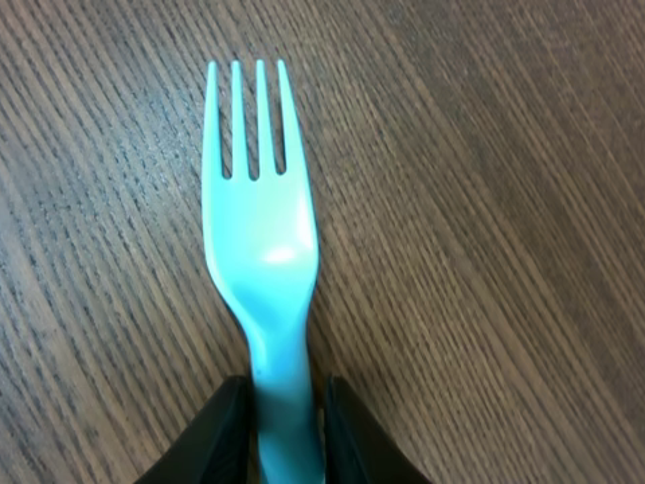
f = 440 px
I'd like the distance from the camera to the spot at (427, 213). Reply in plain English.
I'd estimate 11.4 cm.
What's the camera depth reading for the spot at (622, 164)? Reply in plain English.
I'd say 12.9 cm.
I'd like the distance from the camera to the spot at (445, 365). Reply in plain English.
Roughly 11.2 cm.
